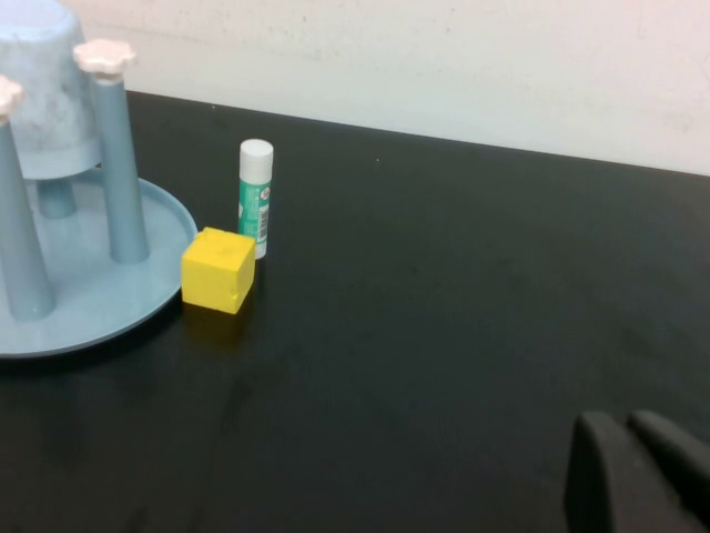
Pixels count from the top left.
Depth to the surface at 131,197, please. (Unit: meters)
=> Around 0.401 meters.
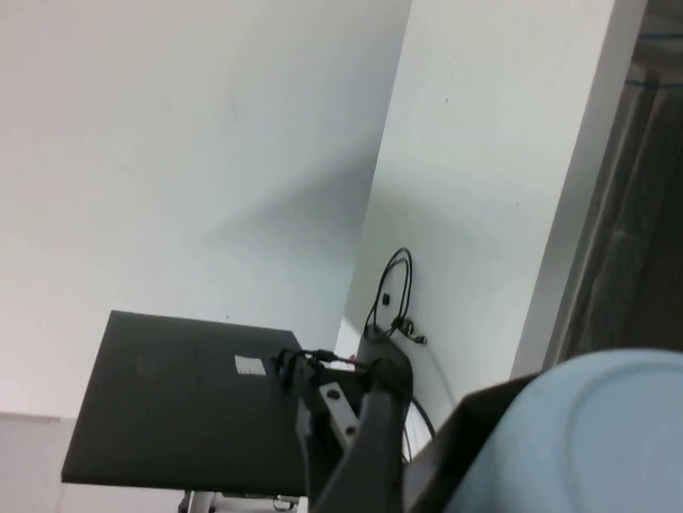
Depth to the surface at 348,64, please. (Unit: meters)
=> Around 1.053 meters.
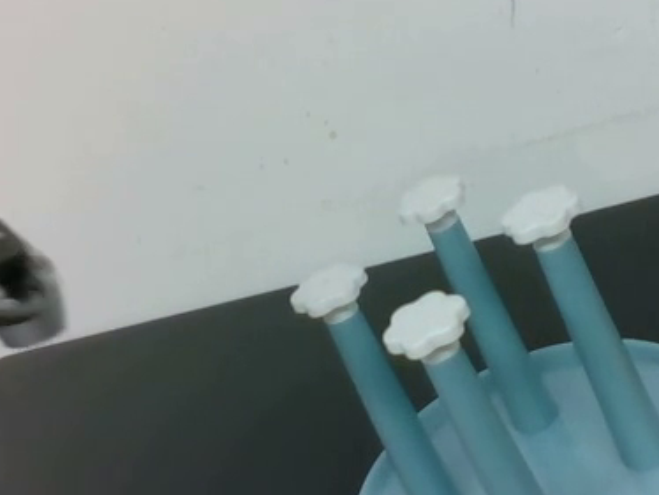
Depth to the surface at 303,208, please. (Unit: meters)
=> Around 0.756 meters.
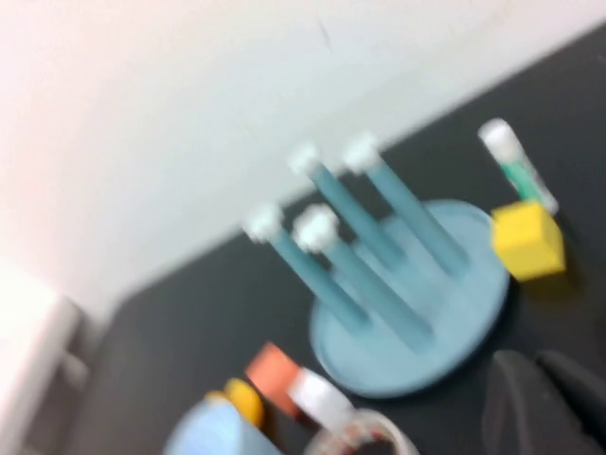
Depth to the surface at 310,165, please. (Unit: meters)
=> Around 0.446 meters.
